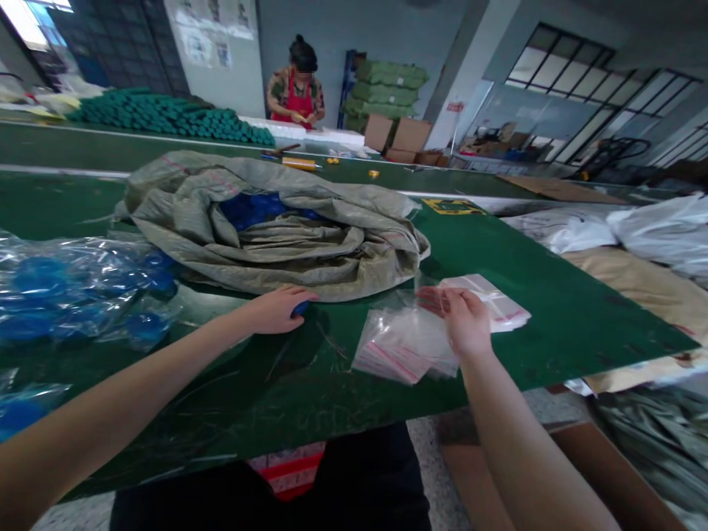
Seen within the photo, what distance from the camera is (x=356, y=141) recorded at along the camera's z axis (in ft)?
6.493

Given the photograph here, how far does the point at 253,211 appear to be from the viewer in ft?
2.250

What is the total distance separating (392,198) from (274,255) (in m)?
0.542

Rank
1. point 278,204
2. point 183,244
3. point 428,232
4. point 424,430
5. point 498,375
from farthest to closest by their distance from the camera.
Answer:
point 424,430, point 428,232, point 278,204, point 183,244, point 498,375

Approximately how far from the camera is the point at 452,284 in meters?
0.517

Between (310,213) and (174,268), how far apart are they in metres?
0.415

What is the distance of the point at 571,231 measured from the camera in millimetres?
1020

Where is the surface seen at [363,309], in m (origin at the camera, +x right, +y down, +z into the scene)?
(0.019, 0.119, 0.467)

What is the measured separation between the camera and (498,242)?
0.830 metres

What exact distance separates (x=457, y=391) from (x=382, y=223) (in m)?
0.471

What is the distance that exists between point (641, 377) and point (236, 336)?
1.416 meters

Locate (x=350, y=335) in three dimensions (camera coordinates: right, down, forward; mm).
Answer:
(-8, 168, 410)

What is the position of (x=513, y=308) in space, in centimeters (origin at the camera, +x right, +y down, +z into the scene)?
(32.8, 11.7, 47.5)

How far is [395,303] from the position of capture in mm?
494

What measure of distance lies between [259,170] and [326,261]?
431 millimetres

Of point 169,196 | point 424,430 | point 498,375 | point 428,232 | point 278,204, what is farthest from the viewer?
point 424,430

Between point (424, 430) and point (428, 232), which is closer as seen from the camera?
point (428, 232)

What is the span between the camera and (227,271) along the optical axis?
438mm

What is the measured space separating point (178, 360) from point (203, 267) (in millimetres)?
245

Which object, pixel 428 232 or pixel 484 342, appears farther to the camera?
pixel 428 232

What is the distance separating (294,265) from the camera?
535 mm

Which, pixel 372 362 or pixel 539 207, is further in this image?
pixel 539 207

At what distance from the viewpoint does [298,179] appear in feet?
2.395
